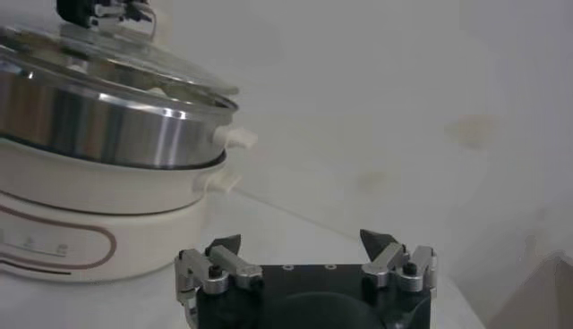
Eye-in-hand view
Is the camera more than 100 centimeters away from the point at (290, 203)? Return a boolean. false
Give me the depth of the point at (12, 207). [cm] I'd say 27.6 centimeters.
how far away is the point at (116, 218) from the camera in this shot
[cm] The depth is 30.4 centimeters.
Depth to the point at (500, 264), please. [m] That's 0.650 meters.
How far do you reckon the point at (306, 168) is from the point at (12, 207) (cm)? Straight line: 50.1 centimeters.
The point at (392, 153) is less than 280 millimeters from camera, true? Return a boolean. false
